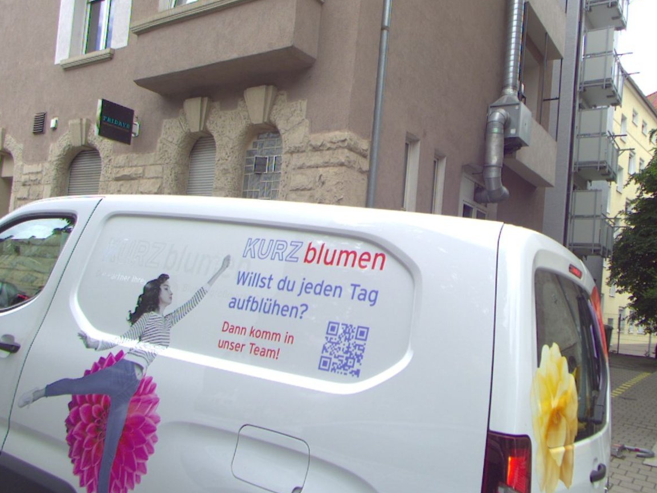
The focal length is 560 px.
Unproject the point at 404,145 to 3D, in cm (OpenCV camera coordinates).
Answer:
(120, -151, 879)

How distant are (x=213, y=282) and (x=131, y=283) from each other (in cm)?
44

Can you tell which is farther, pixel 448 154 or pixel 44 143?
pixel 44 143

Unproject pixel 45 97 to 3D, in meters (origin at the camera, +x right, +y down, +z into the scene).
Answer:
(-6.02, -3.05, 12.89)

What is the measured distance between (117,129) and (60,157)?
103 inches

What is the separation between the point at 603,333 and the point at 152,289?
69.5 inches

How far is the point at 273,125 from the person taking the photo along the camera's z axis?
8821 mm

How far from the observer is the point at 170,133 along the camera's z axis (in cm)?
1016

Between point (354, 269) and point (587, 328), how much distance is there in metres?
0.94

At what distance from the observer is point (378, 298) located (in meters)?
1.78

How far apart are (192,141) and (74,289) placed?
25.6 ft

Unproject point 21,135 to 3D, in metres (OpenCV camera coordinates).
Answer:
(-6.75, -2.34, 13.35)

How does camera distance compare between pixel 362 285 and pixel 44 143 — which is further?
pixel 44 143

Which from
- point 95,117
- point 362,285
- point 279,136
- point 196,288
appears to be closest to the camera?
point 362,285

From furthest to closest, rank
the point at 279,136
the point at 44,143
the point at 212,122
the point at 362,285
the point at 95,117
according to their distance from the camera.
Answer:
the point at 44,143
the point at 95,117
the point at 212,122
the point at 279,136
the point at 362,285

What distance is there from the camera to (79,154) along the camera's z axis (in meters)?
12.3

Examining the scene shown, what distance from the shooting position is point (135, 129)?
10757 mm

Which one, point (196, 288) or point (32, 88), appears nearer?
point (196, 288)

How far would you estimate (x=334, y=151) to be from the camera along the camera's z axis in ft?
25.6

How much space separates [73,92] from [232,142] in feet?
16.5

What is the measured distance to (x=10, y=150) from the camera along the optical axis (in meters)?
13.6

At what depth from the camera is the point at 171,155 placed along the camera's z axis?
1007 cm

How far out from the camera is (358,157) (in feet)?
25.8
